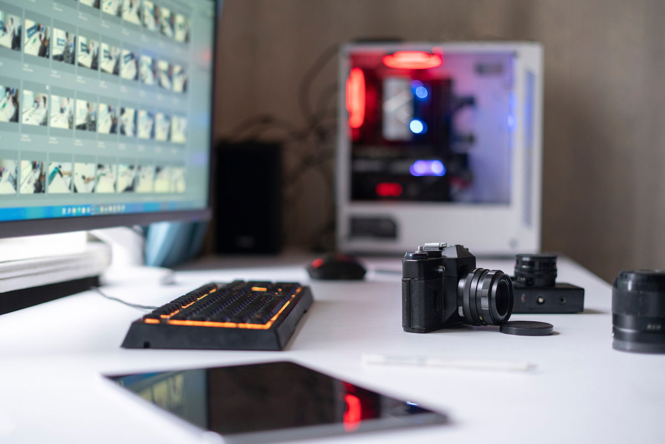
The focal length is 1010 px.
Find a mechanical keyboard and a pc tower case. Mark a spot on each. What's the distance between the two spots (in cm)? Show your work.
Mechanical keyboard: pixel (225, 317), depth: about 101.2 cm
Pc tower case: pixel (440, 146), depth: about 195.7 cm
Difference across the image: about 39.9 cm
Depth difference = 195.7 - 101.2 = 94.5 cm
Total distance = sqrt(difference across the image^2 + depth difference^2) = sqrt(39.9^2 + 94.5^2) = 102.6 cm
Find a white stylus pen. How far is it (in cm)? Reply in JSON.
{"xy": [444, 362], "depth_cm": 94.5}
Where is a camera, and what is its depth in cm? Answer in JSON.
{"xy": [451, 290], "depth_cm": 109.0}
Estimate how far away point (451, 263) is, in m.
1.086
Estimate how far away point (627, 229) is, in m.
2.228
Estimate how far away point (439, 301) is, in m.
1.090
